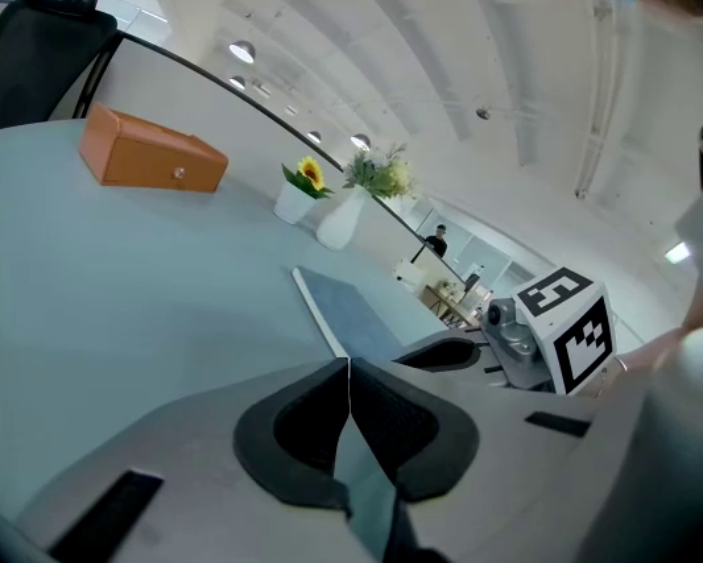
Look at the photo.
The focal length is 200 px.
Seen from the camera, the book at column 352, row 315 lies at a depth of 0.28 m.
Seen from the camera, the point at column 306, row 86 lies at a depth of 3.61 m.
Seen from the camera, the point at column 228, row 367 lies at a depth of 0.12 m.
